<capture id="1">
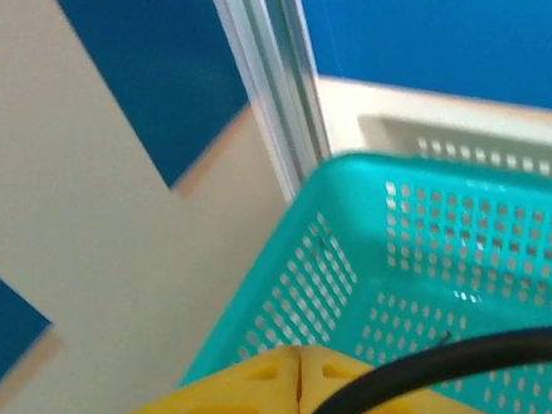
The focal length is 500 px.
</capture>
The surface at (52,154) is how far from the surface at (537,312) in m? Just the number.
0.321
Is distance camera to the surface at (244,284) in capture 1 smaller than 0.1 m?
no
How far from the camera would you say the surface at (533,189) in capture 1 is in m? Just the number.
0.290
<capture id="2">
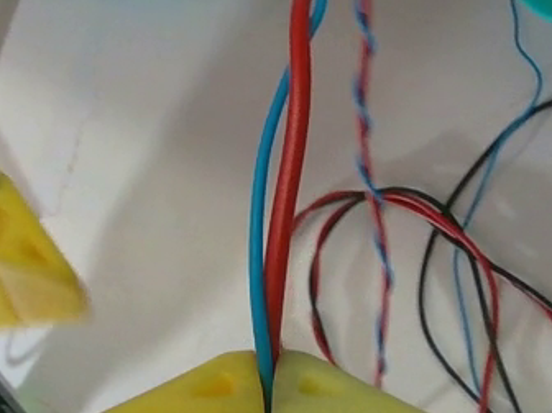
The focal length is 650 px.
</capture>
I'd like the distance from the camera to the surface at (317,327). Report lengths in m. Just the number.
0.370
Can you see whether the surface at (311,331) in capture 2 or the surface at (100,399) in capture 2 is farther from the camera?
surface at (100,399) in capture 2
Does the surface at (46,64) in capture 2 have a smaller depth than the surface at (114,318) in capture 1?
no
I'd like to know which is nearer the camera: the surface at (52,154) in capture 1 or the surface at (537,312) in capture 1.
surface at (52,154) in capture 1
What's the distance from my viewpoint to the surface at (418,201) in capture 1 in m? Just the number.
0.338
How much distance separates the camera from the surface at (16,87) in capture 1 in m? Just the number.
0.235
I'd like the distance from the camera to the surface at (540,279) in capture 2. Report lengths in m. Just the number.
0.303
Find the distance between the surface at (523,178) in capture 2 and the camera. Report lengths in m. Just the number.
0.315
